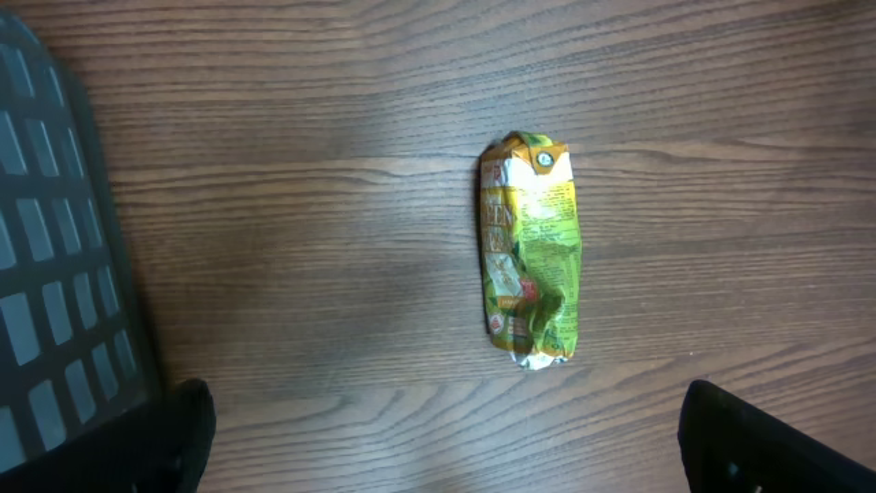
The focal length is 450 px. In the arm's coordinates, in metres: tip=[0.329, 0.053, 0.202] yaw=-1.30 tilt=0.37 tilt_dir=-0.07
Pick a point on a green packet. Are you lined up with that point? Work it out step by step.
Green packet: pixel (530, 233)
Going straight down, the gripper lands at: (399, 263)
Gap right in the picture ≈ 0.073 m
Gap up in the picture ≈ 0.024 m
Picture right, in the arm's axes = (cos(yaw), sin(yaw)) = (cos(-1.30), sin(-1.30)) = (0.267, -0.964)
Picture up, in the arm's axes = (-sin(yaw), cos(yaw)) = (0.964, 0.267)
Move = gap right × picture right + gap up × picture up = 0.073 × (0.267, -0.964) + 0.024 × (0.964, 0.267) = (0.043, -0.064) m
Goal = tip + move = (0.329, 0.053) + (0.043, -0.064) = (0.372, -0.011) m
Length of the move = √(0.043² + (-0.064)²) = 0.077 m
Lined up (within 0.02 m)? 0.077 ≥ 0.02, so no
